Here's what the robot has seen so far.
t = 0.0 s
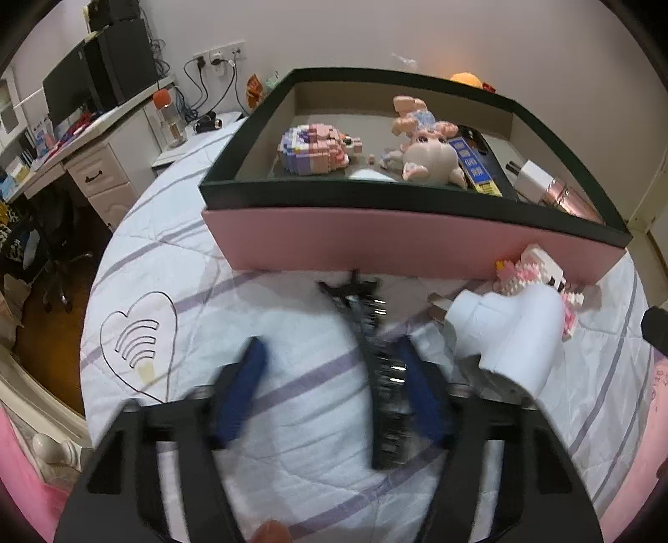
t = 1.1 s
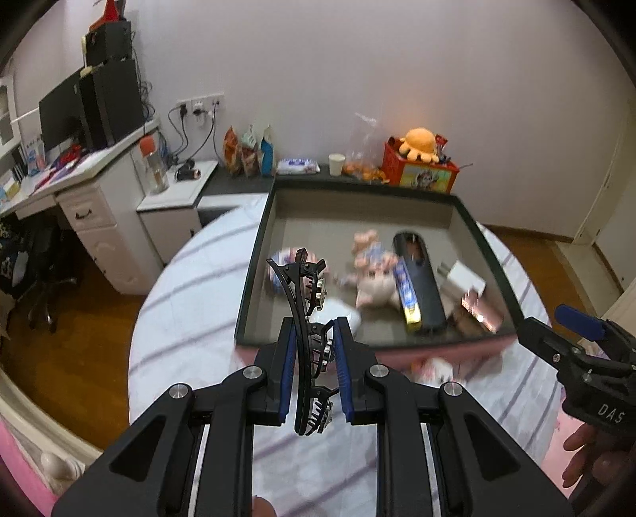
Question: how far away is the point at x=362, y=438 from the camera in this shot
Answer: The point at x=362, y=438 sits about 16.4 cm away.

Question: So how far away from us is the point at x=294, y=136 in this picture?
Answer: Depth: 105.2 cm.

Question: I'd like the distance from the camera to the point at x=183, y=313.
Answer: 23.6 cm from the camera.

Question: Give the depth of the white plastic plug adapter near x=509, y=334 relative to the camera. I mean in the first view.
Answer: It's about 7.4 cm away.

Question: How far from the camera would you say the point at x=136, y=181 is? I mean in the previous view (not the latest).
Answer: It's roughly 70.8 cm from the lens.

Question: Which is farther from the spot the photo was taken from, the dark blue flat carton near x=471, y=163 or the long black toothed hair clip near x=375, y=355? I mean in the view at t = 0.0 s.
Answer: I'd go with the dark blue flat carton.

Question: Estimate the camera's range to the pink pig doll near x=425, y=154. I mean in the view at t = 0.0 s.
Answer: 14.5 cm, roughly.

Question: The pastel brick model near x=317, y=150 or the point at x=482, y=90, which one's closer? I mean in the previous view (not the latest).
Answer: It looks like the pastel brick model near x=317, y=150 is nearer.

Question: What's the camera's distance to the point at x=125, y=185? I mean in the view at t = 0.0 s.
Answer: Close to 67.4 cm.

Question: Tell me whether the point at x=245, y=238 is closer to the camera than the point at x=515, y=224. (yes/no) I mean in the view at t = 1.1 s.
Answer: Yes

